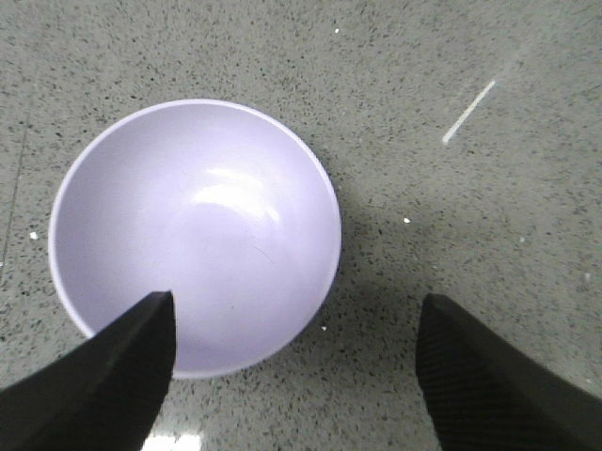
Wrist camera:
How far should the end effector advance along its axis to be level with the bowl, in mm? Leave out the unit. 151
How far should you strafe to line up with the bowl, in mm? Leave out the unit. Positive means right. -57
